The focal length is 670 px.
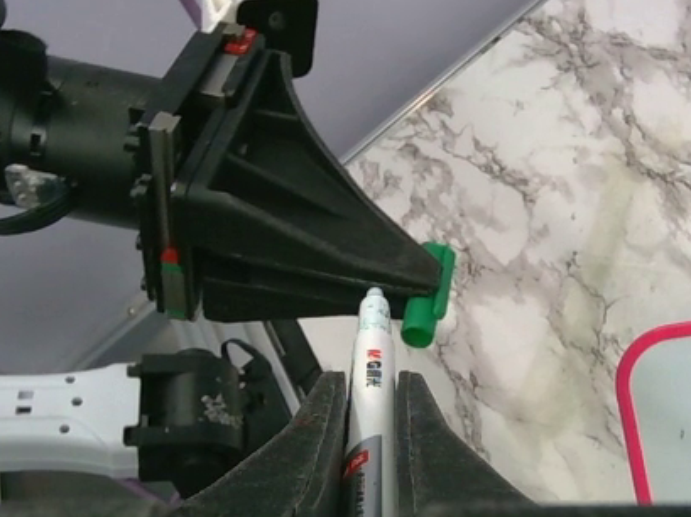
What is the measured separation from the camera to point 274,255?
21.1 centimetres

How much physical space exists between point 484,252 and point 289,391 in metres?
0.204

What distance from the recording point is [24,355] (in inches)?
29.81

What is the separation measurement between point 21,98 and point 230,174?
0.076m

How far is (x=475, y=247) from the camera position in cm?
54.3

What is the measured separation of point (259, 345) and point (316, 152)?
0.403m

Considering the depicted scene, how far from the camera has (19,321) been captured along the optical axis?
28.63 inches

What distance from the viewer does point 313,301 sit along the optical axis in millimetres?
224

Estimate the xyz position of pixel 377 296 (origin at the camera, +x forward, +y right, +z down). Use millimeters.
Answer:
(175, 9, 10)

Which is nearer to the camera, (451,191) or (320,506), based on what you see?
(320,506)

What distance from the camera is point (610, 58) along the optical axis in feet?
1.854

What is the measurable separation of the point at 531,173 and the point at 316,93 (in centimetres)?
24.4

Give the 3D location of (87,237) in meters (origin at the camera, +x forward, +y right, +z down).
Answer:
(0.696, -0.260, -0.020)

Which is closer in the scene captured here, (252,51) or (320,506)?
(320,506)

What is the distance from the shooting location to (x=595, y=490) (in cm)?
39.9

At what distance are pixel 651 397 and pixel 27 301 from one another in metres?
0.642

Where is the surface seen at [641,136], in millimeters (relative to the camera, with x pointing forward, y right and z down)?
(510, 233, -97)

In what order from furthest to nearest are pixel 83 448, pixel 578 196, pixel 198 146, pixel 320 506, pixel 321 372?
pixel 321 372
pixel 578 196
pixel 83 448
pixel 198 146
pixel 320 506

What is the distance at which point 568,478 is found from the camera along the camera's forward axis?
1.350ft

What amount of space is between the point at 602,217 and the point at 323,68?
0.316m

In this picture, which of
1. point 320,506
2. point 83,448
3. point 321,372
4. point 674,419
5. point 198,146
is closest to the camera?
point 320,506

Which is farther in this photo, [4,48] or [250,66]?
[250,66]

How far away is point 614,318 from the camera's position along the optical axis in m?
0.449
